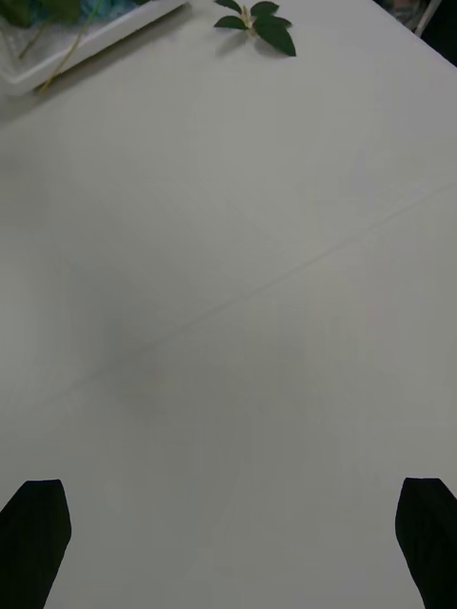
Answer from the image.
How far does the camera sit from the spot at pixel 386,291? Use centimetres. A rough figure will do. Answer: The spot at pixel 386,291 sits about 37 centimetres away.
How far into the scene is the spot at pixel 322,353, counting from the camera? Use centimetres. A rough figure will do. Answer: The spot at pixel 322,353 sits about 37 centimetres away.
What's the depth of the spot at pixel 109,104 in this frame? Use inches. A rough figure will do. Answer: Its depth is about 22 inches.
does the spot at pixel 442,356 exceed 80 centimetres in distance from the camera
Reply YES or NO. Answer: NO.
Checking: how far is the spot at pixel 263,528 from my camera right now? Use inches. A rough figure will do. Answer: 13 inches or so.
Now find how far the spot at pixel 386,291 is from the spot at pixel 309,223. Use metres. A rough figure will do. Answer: ~0.11 metres
